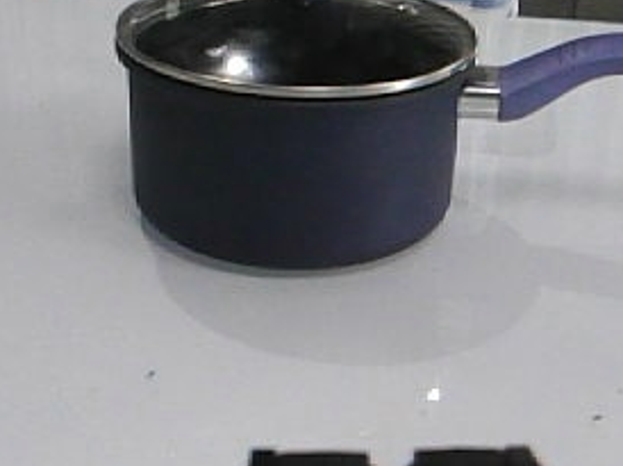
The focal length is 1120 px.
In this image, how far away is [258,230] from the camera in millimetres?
510

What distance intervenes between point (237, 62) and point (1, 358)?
6.45 inches

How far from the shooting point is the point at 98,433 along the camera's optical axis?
41.3 centimetres

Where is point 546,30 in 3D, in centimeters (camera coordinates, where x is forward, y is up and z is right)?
(87.7, 16.0, 18.6)

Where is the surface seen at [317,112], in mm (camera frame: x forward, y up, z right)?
(478, 52, 3)

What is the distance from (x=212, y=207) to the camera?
51.2 cm

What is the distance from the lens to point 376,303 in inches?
19.65

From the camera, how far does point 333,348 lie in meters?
0.466

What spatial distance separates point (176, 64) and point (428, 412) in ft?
0.640

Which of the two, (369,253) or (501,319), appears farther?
(369,253)

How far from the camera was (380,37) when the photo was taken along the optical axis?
21.35 inches

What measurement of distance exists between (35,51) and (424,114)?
1.213 ft

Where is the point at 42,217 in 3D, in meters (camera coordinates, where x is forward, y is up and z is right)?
(0.563, 0.008, -0.133)

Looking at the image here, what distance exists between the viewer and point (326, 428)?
41.8 centimetres

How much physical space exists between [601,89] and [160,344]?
422mm

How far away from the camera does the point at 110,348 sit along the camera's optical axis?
0.461 metres

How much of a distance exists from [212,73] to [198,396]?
146 millimetres

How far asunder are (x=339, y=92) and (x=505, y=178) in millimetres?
180

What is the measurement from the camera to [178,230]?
53.2 centimetres
